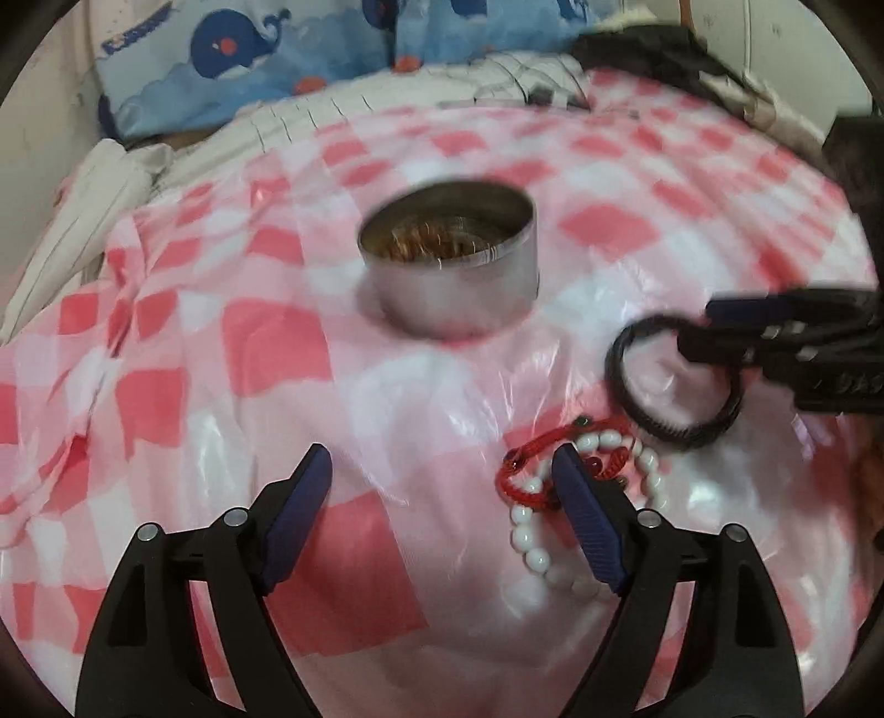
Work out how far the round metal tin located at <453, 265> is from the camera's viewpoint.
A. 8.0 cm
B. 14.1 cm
B
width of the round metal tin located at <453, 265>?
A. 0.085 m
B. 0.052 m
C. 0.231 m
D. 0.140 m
A
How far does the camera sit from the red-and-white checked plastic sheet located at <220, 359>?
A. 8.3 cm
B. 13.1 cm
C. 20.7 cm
B
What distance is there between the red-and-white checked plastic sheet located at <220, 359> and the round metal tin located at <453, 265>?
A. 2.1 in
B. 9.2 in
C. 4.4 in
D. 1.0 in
C
